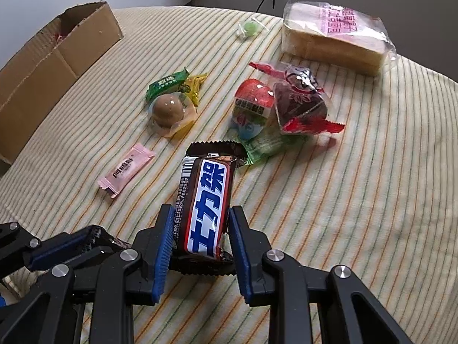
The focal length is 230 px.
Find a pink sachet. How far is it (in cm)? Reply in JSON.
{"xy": [126, 170], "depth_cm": 16.9}
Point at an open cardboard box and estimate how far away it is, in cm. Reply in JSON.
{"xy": [48, 71], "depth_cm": 22.0}
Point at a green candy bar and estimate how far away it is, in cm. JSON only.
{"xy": [167, 84], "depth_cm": 19.6}
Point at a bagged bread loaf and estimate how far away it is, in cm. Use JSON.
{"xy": [334, 34], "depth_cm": 15.7}
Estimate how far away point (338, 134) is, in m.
0.149
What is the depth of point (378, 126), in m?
0.141
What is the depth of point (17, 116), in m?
0.207
